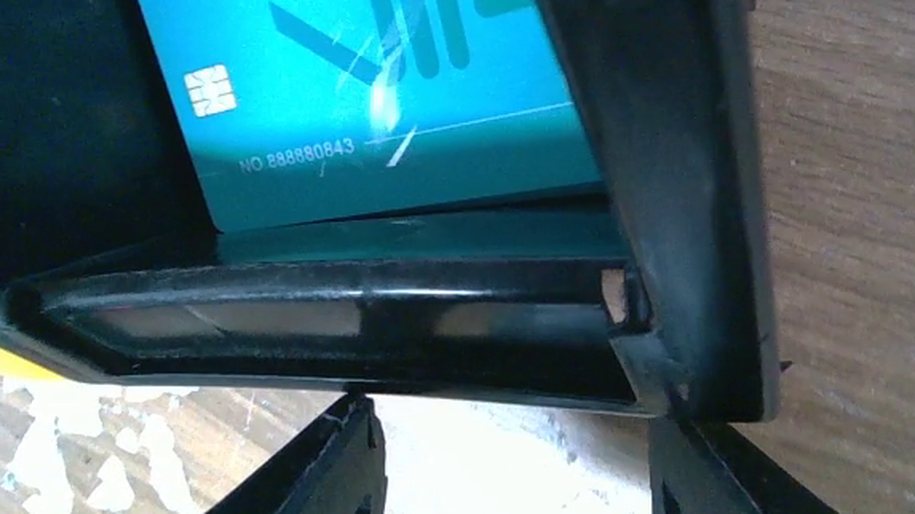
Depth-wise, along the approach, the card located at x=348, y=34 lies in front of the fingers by 33 millimetres.
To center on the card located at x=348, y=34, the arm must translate left.
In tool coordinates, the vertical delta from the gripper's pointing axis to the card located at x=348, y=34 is 53 millimetres up.
